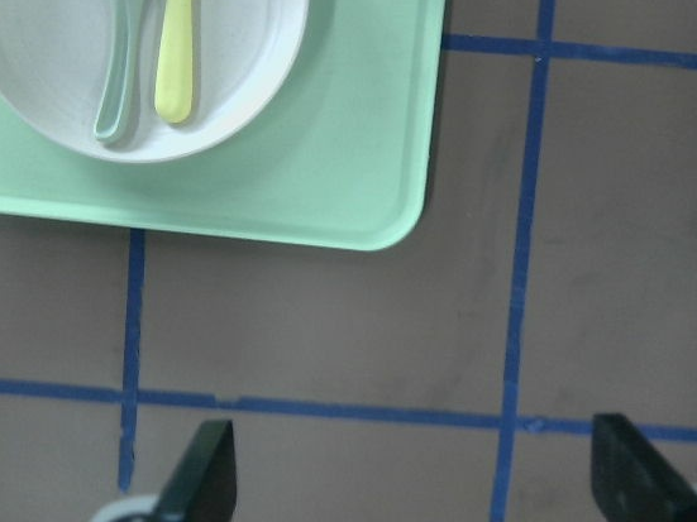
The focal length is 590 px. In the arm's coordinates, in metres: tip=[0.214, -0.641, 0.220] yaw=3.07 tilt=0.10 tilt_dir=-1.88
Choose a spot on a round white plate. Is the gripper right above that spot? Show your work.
Round white plate: at (36, 9)
Where the gripper would land: (380, 310)
Offset right in the picture ≈ -0.202 m
Offset up in the picture ≈ 0.189 m
Picture right, in the arm's axes = (cos(yaw), sin(yaw)) = (cos(3.07), sin(3.07)) = (-0.997, 0.072)
Picture up, in the arm's axes = (-sin(yaw), cos(yaw)) = (-0.072, -0.997)
Move = offset right * picture right + offset up * picture up = -0.202 * (-0.997, 0.072) + 0.189 * (-0.072, -0.997) = (0.188, -0.203) m
New position = tip + move = (0.214, -0.641) + (0.188, -0.203) = (0.402, -0.844) m
Length of the move = sqrt(0.188^2 + (-0.203)^2) = 0.277 m
Lined up (within 0.02 m)? 0.277 >= 0.02, so no
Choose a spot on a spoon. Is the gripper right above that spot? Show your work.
Spoon: at (176, 57)
Where the gripper would land: (380, 310)
Offset right in the picture ≈ -0.118 m
Offset up in the picture ≈ 0.158 m
Picture right, in the arm's axes = (cos(yaw), sin(yaw)) = (cos(3.07), sin(3.07)) = (-0.997, 0.072)
Picture up, in the arm's axes = (-sin(yaw), cos(yaw)) = (-0.072, -0.997)
Move = offset right * picture right + offset up * picture up = -0.118 * (-0.997, 0.072) + 0.158 * (-0.072, -0.997) = (0.106, -0.166) m
New position = tip + move = (0.214, -0.641) + (0.106, -0.166) = (0.320, -0.807) m
Length of the move = sqrt(0.106^2 + (-0.166)^2) = 0.197 m
Lined up (within 0.02 m)? 0.197 >= 0.02, so no
